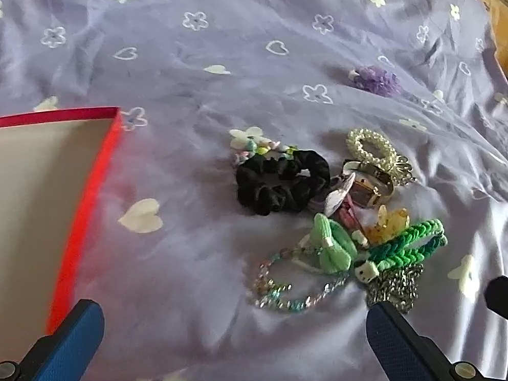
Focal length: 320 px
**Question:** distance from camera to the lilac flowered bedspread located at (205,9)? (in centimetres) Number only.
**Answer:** 47.0

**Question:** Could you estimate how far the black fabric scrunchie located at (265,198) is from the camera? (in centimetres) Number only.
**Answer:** 25.1

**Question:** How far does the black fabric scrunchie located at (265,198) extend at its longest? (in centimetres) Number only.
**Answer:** 8.1

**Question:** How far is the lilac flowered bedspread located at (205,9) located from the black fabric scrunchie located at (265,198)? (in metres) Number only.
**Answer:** 0.417

